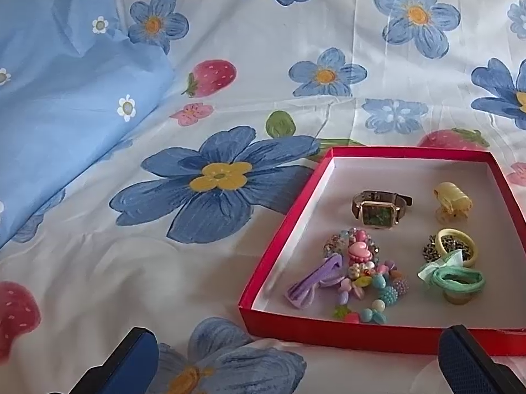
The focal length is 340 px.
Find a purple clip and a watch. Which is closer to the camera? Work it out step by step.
Purple clip: pixel (311, 281), depth ≈ 27.1 cm
Watch: pixel (379, 207), depth ≈ 35.0 cm
Depths: 27.1 < 35.0
Closer to the camera: purple clip
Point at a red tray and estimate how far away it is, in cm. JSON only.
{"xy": [271, 261], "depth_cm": 30.1}
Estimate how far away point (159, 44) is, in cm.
64.7
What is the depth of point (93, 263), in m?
0.318
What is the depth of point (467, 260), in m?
0.277
